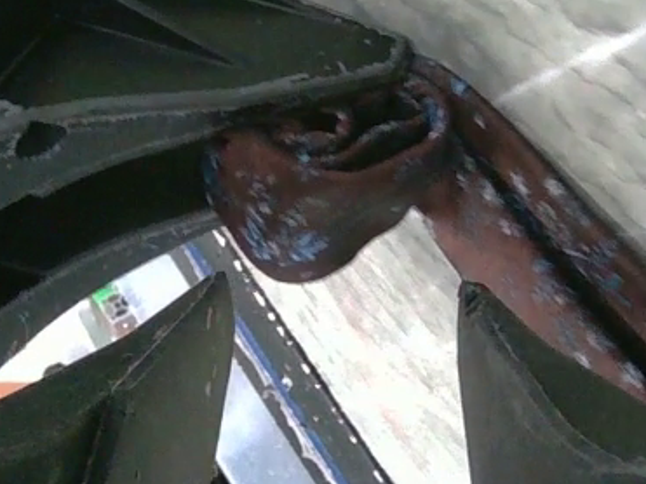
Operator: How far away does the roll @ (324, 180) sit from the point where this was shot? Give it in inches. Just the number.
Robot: 6.0
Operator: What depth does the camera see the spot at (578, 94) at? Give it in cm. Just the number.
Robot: 13.5
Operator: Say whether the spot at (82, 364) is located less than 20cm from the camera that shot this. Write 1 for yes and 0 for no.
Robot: 1
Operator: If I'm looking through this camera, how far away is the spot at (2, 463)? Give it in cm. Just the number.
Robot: 6.2
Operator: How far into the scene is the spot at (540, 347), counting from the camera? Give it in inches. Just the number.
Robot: 4.1
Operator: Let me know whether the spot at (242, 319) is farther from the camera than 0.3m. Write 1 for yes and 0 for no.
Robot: 1
